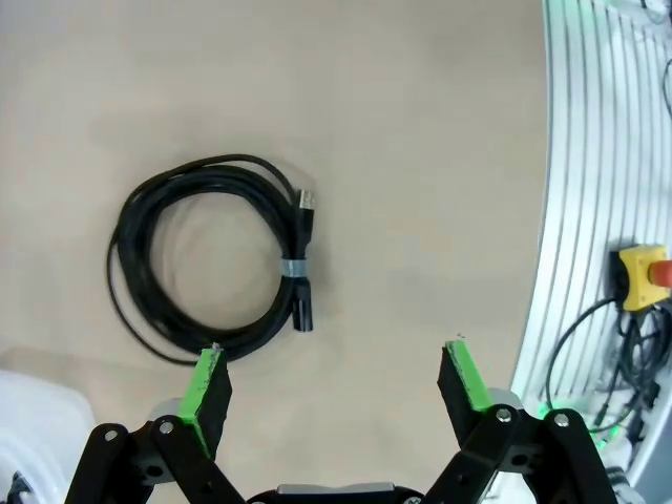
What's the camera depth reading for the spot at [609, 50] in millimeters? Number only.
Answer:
384
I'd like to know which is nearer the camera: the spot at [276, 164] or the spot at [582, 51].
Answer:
spot at [276, 164]
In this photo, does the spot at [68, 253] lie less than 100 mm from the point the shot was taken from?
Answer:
no
